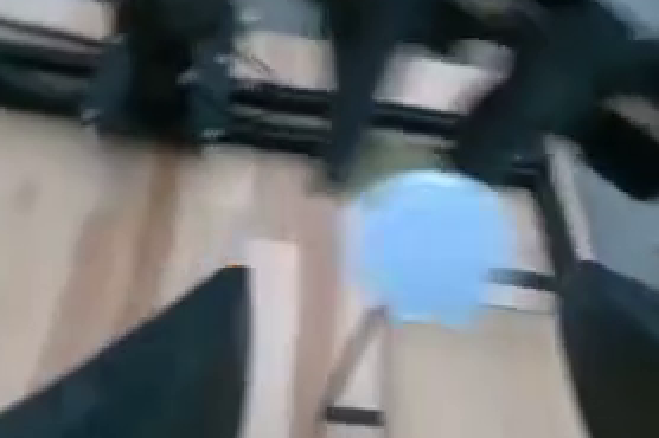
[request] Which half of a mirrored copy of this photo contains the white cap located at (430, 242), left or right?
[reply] left
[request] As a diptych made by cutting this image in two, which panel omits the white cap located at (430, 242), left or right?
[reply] left
